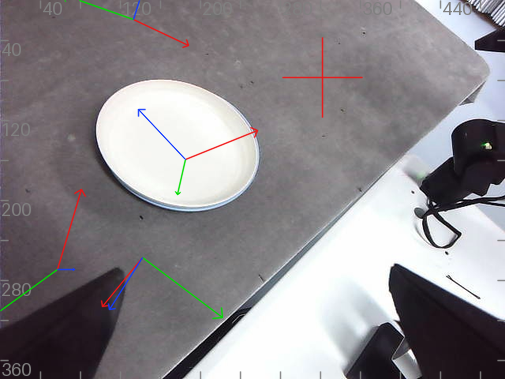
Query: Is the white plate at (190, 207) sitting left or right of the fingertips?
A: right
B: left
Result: B
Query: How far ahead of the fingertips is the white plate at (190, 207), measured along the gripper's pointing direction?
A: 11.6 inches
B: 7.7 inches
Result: A
